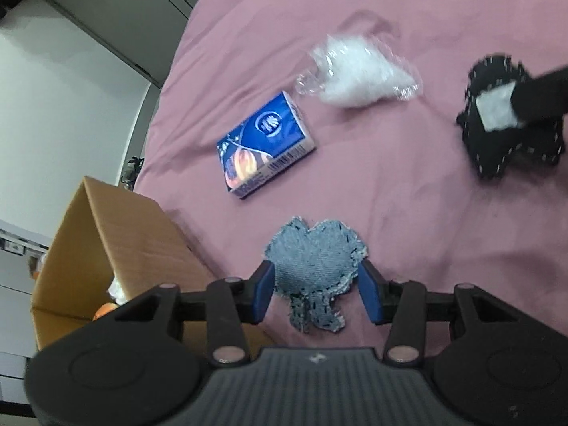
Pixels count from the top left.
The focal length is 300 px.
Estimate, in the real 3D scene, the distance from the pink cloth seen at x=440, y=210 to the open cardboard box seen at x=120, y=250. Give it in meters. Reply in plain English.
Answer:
Best guess: 0.176 m.
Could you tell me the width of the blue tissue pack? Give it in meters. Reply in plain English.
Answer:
Around 0.072 m across.
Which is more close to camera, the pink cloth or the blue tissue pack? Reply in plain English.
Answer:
It's the pink cloth.
